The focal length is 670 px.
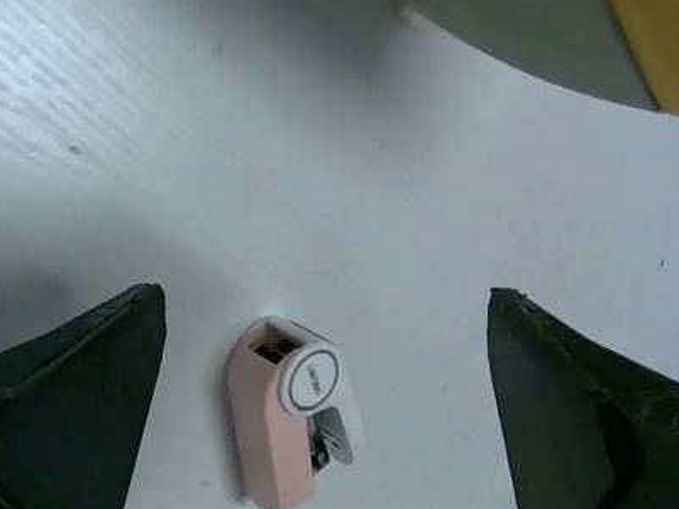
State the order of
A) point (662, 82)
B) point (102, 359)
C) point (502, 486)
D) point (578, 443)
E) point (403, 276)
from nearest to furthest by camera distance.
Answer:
1. point (578, 443)
2. point (102, 359)
3. point (662, 82)
4. point (403, 276)
5. point (502, 486)

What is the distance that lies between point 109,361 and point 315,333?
116mm

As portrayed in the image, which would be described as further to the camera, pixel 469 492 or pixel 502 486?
pixel 502 486

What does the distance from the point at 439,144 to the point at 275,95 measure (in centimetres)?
9.1

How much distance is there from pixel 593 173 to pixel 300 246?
0.226 meters

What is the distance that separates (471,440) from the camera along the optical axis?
35.9cm

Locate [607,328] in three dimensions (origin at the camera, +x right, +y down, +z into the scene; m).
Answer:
(0.185, 0.051, 0.459)

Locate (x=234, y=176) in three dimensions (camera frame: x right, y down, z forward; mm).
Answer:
(-33, -24, 208)

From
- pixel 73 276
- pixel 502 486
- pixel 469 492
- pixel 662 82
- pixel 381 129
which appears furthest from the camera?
pixel 502 486

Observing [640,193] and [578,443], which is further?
[640,193]

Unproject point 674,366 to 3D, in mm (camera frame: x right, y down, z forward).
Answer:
(304, 101, 601)

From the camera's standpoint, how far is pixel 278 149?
217 mm

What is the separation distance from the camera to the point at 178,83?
186 mm

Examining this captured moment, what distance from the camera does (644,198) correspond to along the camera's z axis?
452 mm

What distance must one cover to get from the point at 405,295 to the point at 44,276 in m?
0.154

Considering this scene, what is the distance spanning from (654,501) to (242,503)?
20.2 centimetres

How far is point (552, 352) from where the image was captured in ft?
0.335

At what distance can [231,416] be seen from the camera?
23.2 cm

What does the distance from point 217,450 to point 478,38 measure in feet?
0.520

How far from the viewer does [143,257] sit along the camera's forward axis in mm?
192

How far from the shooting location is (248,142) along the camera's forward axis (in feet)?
0.682

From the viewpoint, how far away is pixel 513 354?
0.124 metres

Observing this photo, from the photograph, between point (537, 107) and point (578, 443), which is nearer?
point (578, 443)
